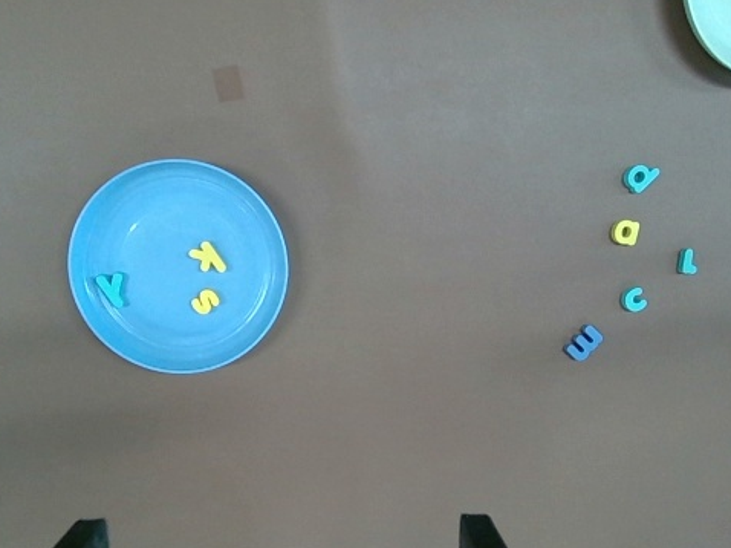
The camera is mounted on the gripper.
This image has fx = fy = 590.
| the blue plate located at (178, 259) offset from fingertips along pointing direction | 403mm |
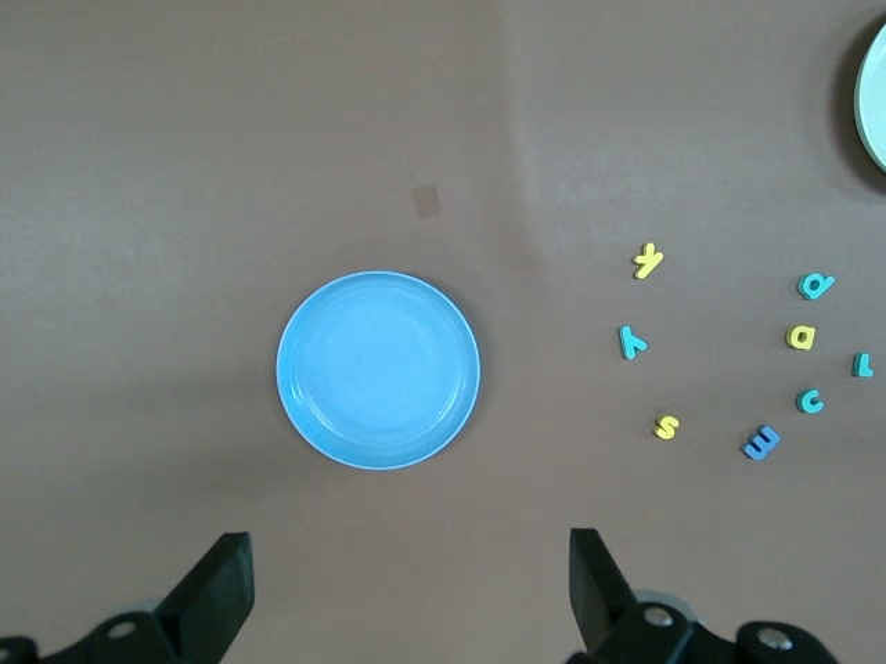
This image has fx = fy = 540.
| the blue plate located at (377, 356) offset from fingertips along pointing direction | 381mm |
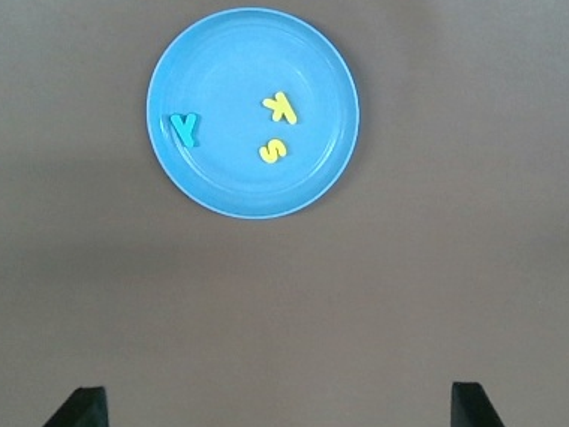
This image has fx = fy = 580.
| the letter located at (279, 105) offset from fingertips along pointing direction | 400mm |
